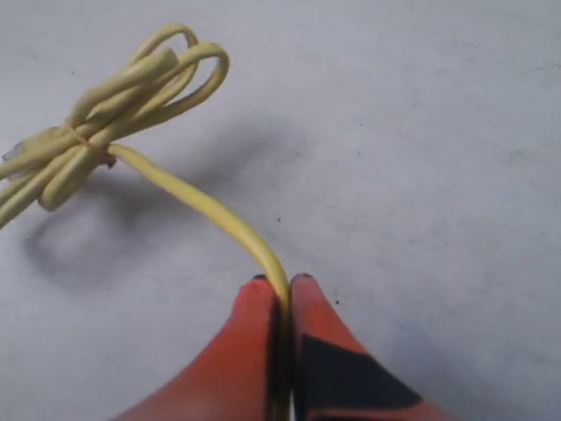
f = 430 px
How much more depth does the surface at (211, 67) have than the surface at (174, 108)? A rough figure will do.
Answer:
8 centimetres, approximately.
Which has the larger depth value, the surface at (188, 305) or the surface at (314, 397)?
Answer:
Farther: the surface at (188, 305)
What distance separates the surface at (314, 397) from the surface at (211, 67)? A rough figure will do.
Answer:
19 centimetres or so.
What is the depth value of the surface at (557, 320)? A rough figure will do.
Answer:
Estimated at 21 centimetres.
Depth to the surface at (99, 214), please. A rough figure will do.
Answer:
Depth: 20 centimetres.
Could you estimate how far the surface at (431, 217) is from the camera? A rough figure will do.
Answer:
The surface at (431, 217) sits about 22 centimetres away.
